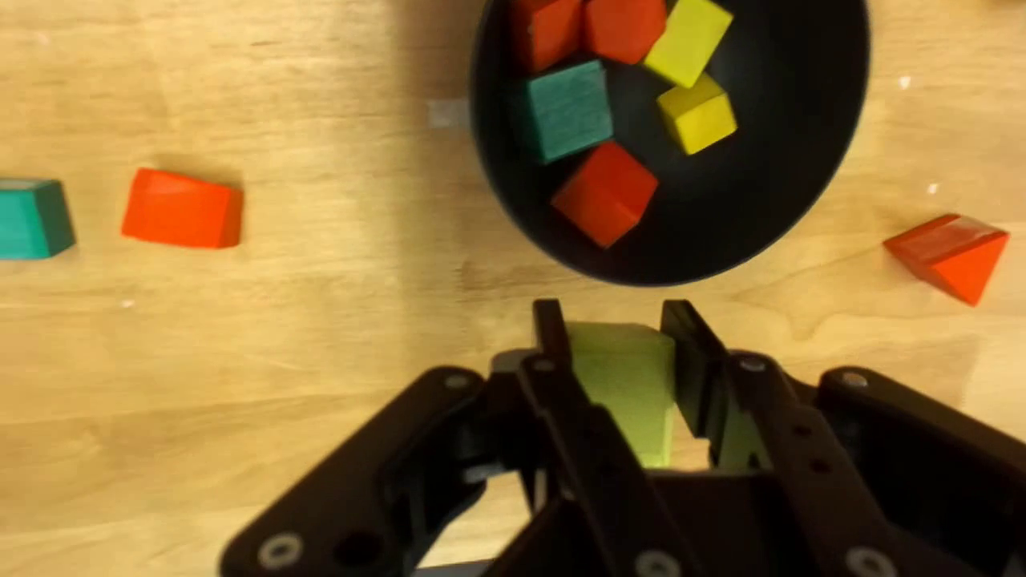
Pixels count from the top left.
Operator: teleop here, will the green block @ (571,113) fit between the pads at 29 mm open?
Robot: no
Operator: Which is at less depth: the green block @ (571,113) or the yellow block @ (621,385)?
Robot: yellow block
